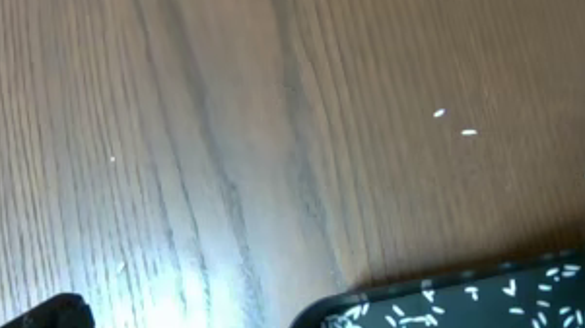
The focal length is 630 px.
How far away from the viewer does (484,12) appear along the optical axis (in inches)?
13.10

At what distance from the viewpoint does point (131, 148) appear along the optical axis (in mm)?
357

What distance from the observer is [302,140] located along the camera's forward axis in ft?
1.121

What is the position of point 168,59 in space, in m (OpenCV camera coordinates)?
(-0.069, -0.059, 0.360)

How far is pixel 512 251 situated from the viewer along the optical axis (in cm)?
31.7

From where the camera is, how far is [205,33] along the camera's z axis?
35.8 cm

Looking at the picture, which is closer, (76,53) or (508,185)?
(508,185)

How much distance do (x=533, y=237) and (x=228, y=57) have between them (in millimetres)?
190

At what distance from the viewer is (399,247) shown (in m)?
0.327

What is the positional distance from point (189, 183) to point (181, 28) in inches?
3.47

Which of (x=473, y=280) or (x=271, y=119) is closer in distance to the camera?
(x=473, y=280)

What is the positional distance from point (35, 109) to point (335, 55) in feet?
0.560

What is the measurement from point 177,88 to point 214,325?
5.04 inches

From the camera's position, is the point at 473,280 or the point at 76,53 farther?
the point at 76,53

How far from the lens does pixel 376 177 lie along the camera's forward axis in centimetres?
33.3

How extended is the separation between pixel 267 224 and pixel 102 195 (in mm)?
92

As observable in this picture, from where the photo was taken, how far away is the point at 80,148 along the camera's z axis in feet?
1.188

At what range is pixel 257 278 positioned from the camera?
33.7cm

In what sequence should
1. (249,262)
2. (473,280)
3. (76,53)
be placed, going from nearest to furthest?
1. (473,280)
2. (249,262)
3. (76,53)

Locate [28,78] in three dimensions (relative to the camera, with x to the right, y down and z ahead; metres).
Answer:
(-0.149, -0.049, 0.372)

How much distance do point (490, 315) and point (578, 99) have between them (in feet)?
0.396

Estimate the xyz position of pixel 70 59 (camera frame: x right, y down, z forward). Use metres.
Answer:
(-0.125, -0.060, 0.370)

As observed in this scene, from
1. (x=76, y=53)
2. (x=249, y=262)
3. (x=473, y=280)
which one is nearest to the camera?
(x=473, y=280)
